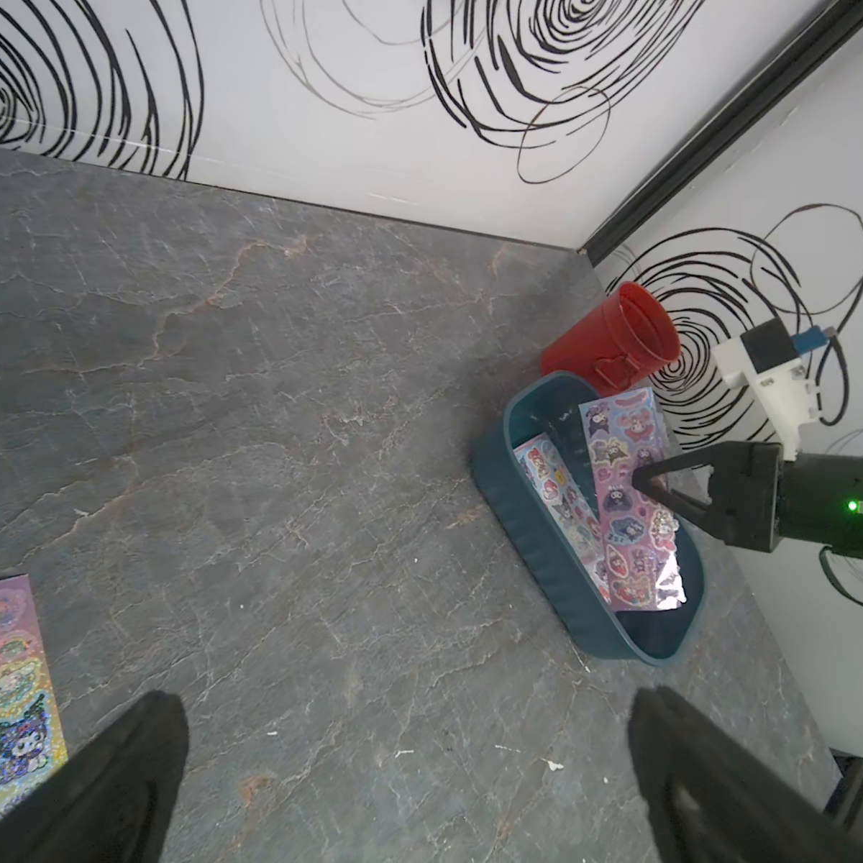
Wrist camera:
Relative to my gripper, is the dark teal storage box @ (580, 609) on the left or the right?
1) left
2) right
2) right
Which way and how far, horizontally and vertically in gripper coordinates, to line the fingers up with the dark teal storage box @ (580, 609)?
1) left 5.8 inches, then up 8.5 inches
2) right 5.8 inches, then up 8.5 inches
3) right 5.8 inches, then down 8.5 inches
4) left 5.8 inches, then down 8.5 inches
3) right 5.8 inches, then down 8.5 inches
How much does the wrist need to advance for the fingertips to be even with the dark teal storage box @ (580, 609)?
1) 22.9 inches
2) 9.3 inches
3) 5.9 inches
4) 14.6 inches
2) 9.3 inches
